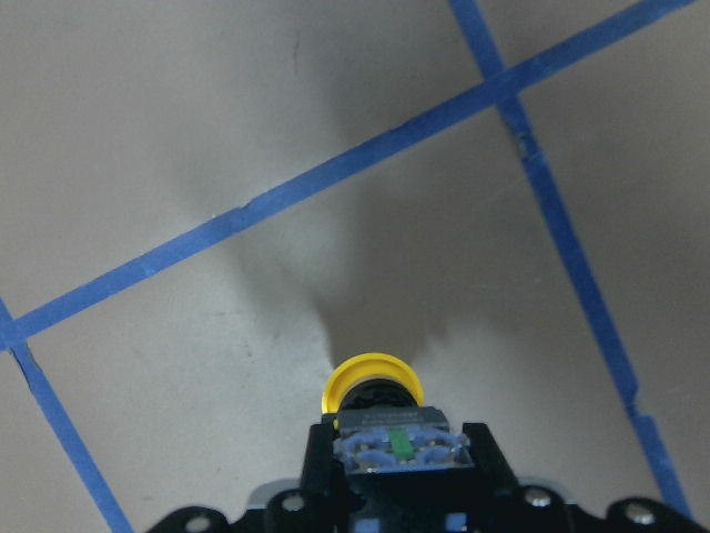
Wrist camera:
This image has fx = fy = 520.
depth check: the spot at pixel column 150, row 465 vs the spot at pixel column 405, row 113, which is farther spot at pixel column 150, row 465
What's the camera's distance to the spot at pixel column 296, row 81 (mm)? 214
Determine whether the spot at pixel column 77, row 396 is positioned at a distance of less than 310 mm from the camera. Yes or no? yes
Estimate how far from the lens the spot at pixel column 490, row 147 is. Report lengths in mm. 216
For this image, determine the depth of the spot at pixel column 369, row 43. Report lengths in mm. 210
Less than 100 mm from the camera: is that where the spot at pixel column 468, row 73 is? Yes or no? no
